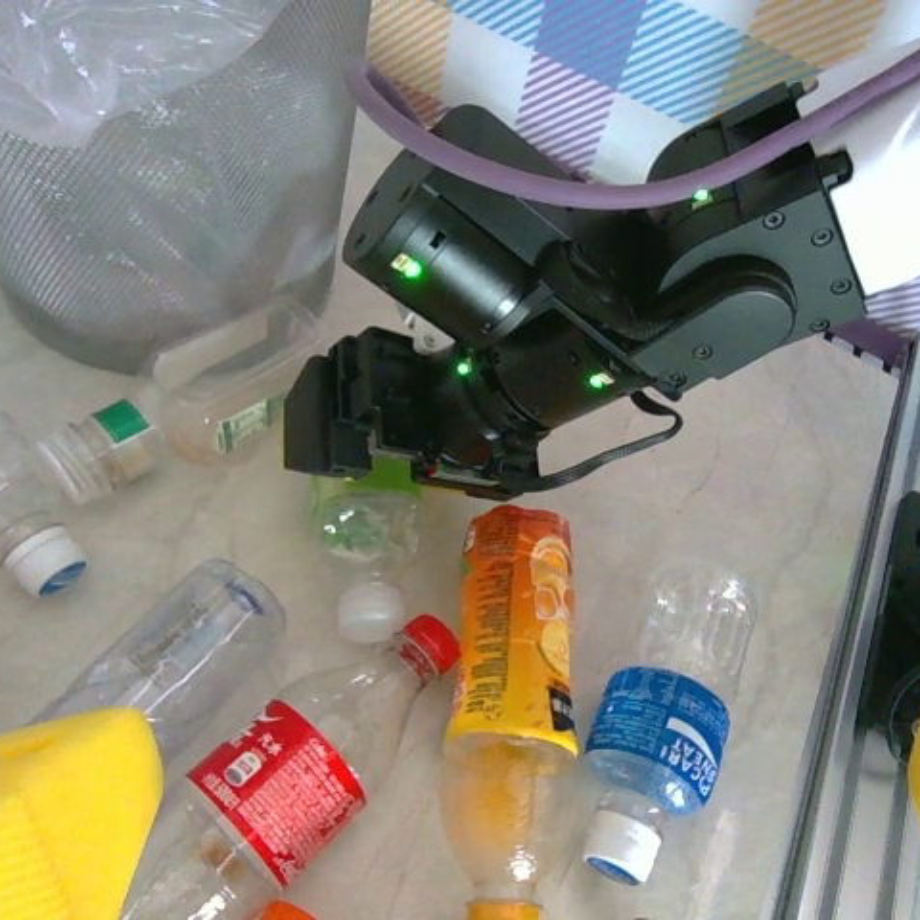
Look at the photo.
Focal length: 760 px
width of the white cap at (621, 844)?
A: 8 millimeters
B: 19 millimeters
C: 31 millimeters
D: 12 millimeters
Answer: C
